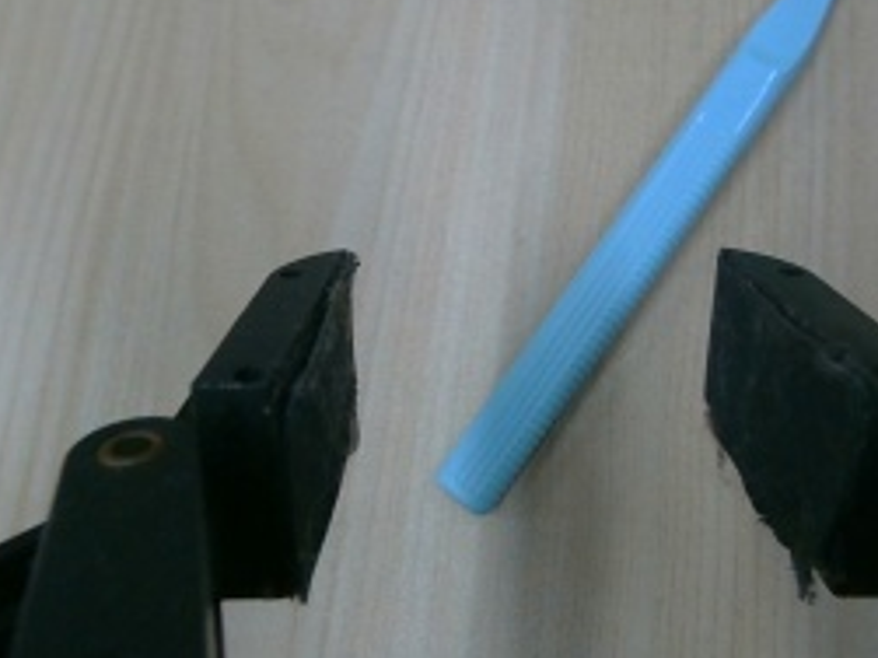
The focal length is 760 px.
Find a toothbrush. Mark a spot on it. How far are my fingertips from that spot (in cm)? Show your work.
Where the fingertips would meet: pixel (537, 303), depth ~ 11.4 cm
Toothbrush: pixel (683, 176), depth ~ 14.7 cm
Forward = object depth - fingertip depth = 14.7 - 11.4 = 3.3 cm
Right of the fingertips ~ 3.1 cm
Down from the fingertips ~ -2.2 cm
Distance = sqrt(forward**2 + right**2 + down**2) = sqrt(3.3**2 + 3.1**2 + (-2.2)**2) = 5.0 cm
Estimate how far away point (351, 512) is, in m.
0.149
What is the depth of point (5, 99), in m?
0.195
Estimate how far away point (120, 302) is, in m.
0.172
